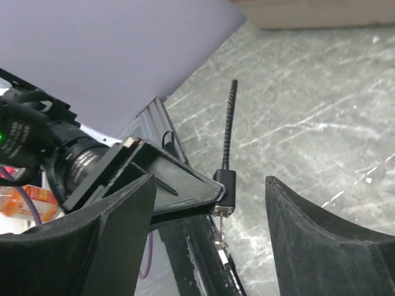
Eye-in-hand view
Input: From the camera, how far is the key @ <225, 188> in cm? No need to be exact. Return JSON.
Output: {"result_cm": 21}
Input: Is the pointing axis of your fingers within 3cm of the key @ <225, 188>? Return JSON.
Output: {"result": false}
